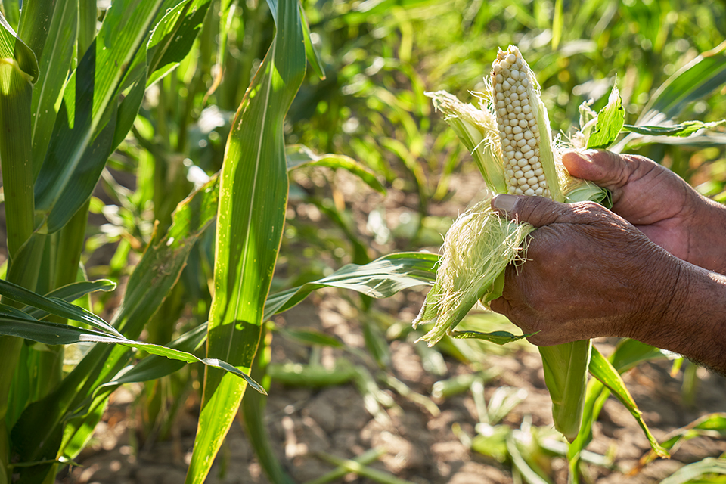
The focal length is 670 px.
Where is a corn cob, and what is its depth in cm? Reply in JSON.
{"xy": [499, 236], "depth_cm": 43.4}
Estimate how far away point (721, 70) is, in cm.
63.2
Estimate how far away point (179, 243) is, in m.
0.505
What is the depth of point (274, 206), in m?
0.447
